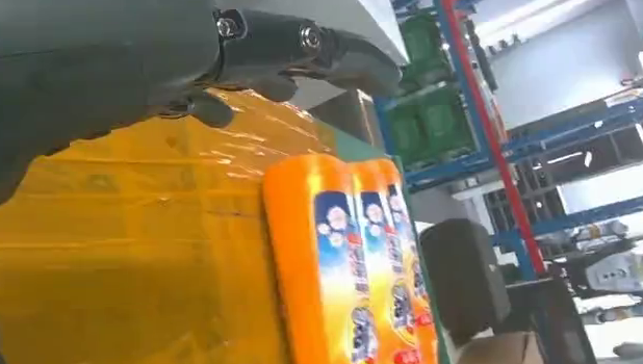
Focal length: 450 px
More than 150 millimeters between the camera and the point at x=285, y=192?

Yes.

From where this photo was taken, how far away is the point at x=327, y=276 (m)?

About 0.351 meters.

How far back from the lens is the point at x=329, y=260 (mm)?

About 356 millimeters.

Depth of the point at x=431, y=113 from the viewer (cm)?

About 292.6 centimeters.

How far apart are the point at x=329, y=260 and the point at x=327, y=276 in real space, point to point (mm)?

About 13 millimeters.

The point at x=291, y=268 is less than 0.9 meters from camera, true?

Yes.

